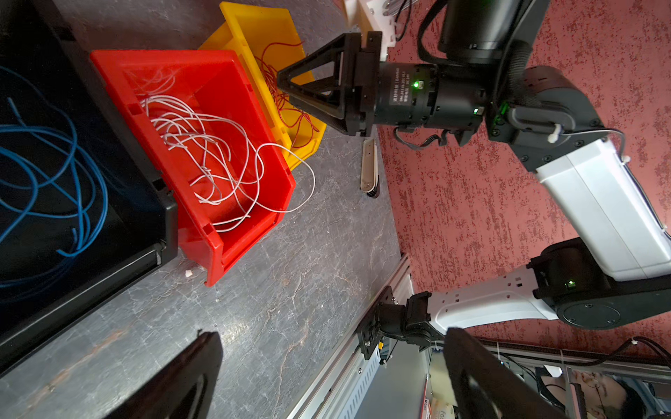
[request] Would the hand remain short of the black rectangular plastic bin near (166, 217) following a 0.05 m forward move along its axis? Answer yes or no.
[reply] Yes
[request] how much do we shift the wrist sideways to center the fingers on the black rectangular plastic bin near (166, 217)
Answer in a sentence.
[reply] The left/right displacement of the black rectangular plastic bin near (166, 217) relative to the tool tip is 0.120 m left.
